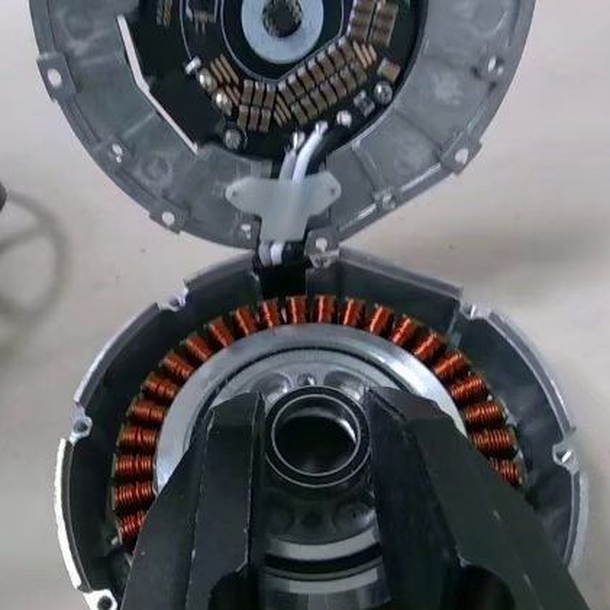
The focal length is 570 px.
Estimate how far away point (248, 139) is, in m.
0.12
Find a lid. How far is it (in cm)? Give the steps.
Pixel: (215, 107)
Edges: (70, 123), (487, 123)
Size in the image = 487 − 70 = 417 px
True size ≈ 8.4 cm
Depth = focal length × true size ÷ size in the image = 570 × 8.4 ÷ 417 = 11.5 cm
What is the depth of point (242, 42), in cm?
11.0
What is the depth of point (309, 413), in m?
0.10
